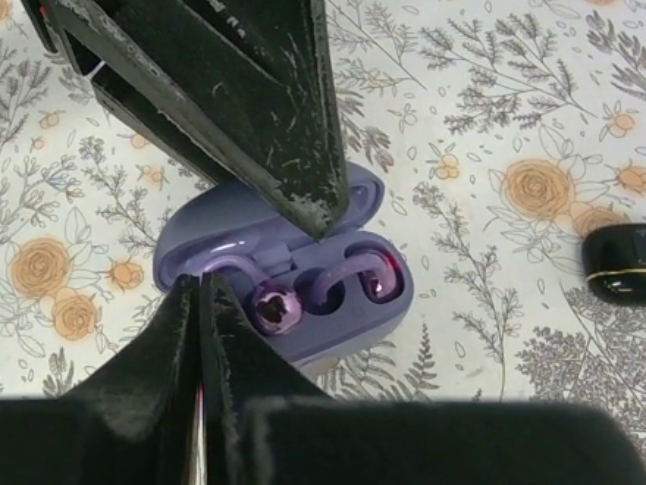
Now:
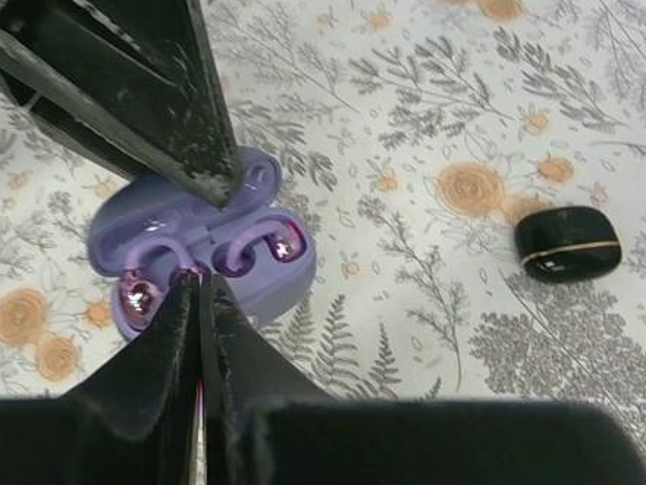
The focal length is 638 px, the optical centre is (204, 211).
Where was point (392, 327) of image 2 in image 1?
[436, 328]
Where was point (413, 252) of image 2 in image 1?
[467, 250]
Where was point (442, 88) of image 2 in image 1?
[521, 73]
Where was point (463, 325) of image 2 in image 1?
[512, 336]
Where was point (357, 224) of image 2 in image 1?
[410, 212]
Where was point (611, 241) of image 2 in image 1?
out of view
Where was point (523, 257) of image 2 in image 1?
[589, 273]
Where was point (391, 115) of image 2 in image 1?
[461, 96]
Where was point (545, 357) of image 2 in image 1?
[597, 383]
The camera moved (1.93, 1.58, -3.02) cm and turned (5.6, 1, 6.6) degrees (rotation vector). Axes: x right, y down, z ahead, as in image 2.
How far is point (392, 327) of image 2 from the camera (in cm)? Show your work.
In image 1: (436, 328)
Lens distortion: small
Without the rotation = (436, 328) rotated by (-5.6, -1, -6.6) degrees = (444, 365)
Parallax in x = 444 - 392 = 52 px
Pixels from centre = 444 - 204 = 240 px
Depth = (focal length * move right - pixels from centre * move ahead) / parallax = (638 * 1.93 - 240 * (-3.02)) / 52 = (1231.34 - (-724.8)) / 52 = 1956.14 / 52 = 37.6 cm
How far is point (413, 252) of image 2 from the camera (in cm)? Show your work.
In image 1: (467, 250)
Lens distortion: small
Without the rotation = (467, 250) rotated by (-5.6, -1, -6.6) degrees = (463, 282)
Parallax in x = 463 - 413 = 50 px
Pixels from centre = 463 - 204 = 259 px
Depth = (focal length * move right - pixels from centre * move ahead) / parallax = (638 * 1.93 - 259 * (-3.02)) / 50 = (1231.34 - (-782.18)) / 50 = 2013.52 / 50 = 40.3 cm
